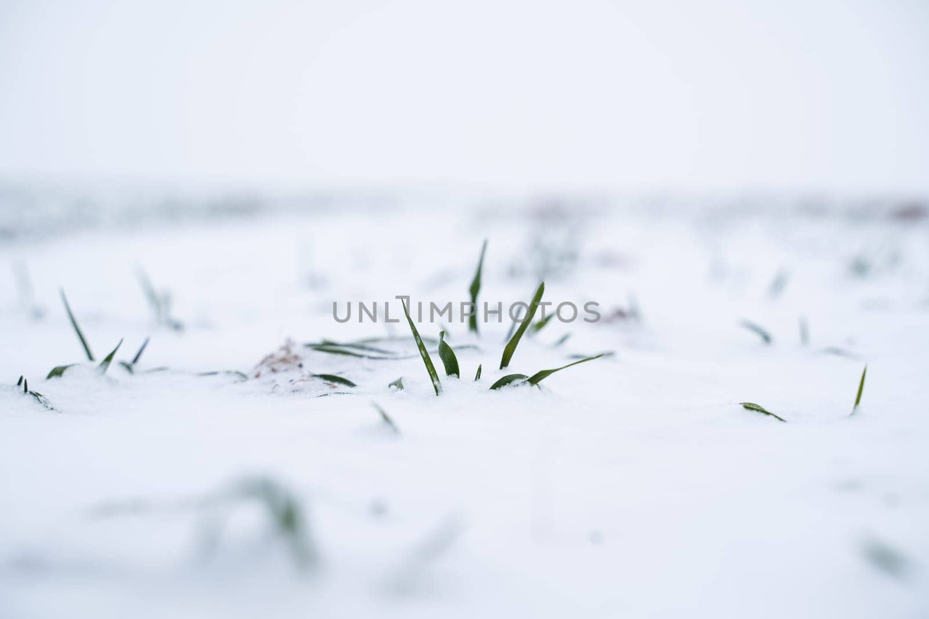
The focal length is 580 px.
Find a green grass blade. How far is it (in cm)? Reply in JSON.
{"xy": [422, 352], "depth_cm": 25.5}
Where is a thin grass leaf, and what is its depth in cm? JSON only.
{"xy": [356, 354], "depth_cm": 31.5}
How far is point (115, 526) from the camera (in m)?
0.167
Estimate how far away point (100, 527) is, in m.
0.167
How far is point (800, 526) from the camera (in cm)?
18.0
